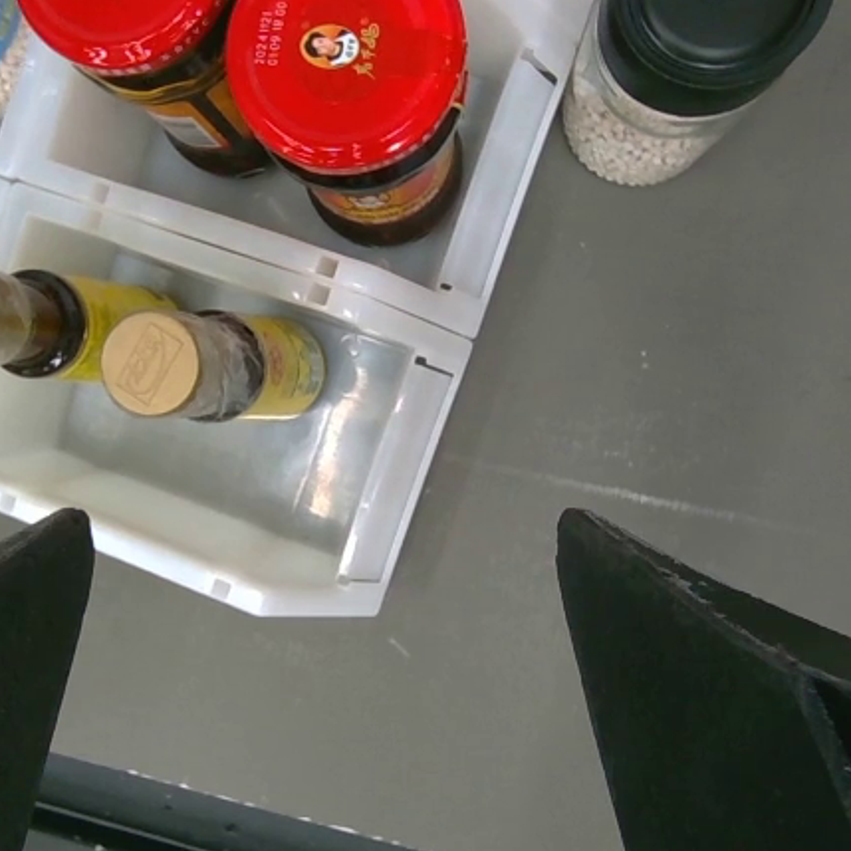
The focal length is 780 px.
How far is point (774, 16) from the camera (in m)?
0.218
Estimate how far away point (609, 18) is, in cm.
23.3
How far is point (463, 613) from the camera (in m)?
0.349
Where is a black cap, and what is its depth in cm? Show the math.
Position in the image: (707, 16)
Edges: (600, 26), (820, 26)
Size in the image = 820 − 600 = 220 px
Actual size ≈ 6.0 cm
Distance from the camera = focal length × actual size / size in the image = 780 × 6.0 / 220 = 21.3 cm
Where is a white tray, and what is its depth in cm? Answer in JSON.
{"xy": [68, 139], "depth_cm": 29.3}
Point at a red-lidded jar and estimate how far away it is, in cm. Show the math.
Position in the image: (350, 26)
Edges: (233, 91), (463, 91)
Size in the image = 463 − 233 = 230 px
Actual size ≈ 6.3 cm
Distance from the camera = focal length × actual size / size in the image = 780 × 6.3 / 230 = 21.4 cm
